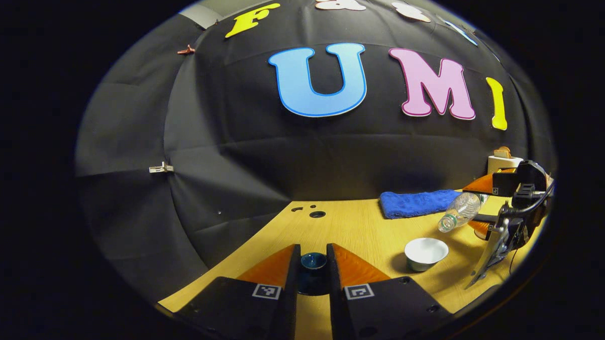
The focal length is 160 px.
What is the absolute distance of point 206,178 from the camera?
1.888 feet

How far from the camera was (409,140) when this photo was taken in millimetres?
449

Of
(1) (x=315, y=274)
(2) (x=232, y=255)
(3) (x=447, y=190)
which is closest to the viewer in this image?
(1) (x=315, y=274)

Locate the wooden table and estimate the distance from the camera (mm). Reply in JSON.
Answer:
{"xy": [355, 228], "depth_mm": 413}

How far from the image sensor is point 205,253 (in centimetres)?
51.7

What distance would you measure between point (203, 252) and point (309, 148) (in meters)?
0.663

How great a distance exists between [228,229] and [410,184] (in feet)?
2.580

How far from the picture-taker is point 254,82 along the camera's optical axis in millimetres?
491

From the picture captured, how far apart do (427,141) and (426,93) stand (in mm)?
193

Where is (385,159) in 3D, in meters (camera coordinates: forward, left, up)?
(0.505, -0.283, 0.040)

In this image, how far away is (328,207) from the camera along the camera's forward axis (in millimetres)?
623

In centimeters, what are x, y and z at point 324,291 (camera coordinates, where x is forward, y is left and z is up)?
(8.9, -1.4, -10.4)

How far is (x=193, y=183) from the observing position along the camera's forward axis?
53.6 centimetres

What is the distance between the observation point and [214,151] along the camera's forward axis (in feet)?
1.976

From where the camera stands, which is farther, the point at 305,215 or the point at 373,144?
the point at 305,215

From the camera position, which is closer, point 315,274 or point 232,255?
point 315,274

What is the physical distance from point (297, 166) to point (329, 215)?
23.2 centimetres

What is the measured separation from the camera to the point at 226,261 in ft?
0.870
